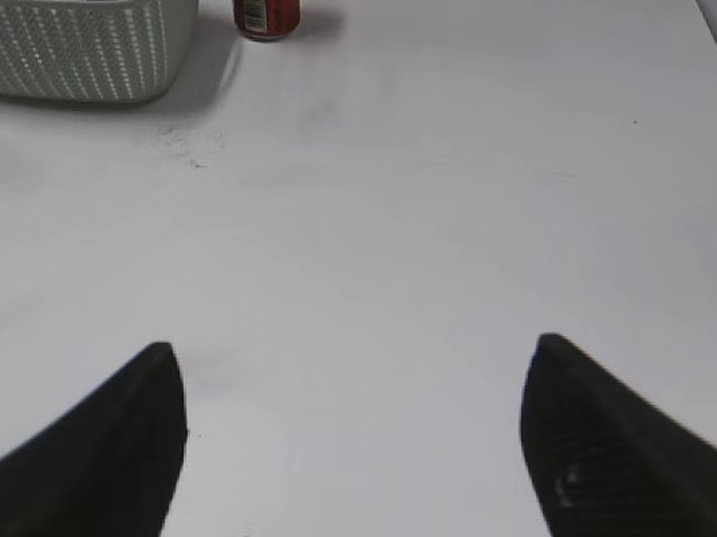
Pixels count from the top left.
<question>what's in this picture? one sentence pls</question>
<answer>A white surface with part of a grey basket and the bottom of a red can at the top edge, and two dark gripper fingers in the lower corners.</answer>
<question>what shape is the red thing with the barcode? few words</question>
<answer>Round, like a cylinder</answer>
<question>Of the two, the basket at pixel <67, 39> and the spot at <471, 534>, which is closest to the camera?</question>
<answer>the spot at <471, 534></answer>
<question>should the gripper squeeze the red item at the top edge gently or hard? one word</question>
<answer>Gently</answer>
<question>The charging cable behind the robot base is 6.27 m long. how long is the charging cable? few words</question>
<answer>6.27 m</answer>
